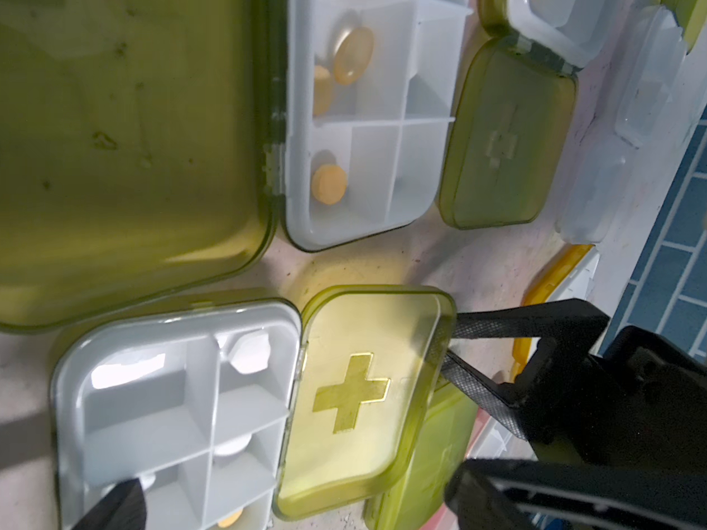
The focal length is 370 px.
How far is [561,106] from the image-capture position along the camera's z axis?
208mm

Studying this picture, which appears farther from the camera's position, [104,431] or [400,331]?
[400,331]

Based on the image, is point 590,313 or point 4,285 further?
point 590,313

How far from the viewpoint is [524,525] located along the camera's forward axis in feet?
0.255

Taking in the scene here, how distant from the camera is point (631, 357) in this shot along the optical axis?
174 millimetres

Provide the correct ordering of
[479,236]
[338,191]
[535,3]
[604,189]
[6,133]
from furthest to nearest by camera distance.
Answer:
1. [604,189]
2. [479,236]
3. [535,3]
4. [338,191]
5. [6,133]

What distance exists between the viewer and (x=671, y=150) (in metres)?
0.479

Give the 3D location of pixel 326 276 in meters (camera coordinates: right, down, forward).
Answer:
(-0.011, 0.004, 0.136)

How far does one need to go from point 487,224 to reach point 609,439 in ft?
0.321

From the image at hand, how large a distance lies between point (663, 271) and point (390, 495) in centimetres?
59.9

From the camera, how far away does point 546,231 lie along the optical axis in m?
0.286

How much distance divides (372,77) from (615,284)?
545 millimetres

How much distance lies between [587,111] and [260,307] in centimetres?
25.3

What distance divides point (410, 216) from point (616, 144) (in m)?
0.235

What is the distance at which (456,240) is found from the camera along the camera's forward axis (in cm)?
19.6

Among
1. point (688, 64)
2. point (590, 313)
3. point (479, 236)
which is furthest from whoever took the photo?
point (688, 64)

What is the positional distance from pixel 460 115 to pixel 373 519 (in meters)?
0.208

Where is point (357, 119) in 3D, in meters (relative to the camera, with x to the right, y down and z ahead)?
(0.000, -0.036, 0.101)

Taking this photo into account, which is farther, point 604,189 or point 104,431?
point 604,189

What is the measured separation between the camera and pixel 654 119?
304 millimetres

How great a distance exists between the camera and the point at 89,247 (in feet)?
0.246

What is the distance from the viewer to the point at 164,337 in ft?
0.292

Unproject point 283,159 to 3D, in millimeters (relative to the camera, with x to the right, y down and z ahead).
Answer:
(-19, -25, 95)
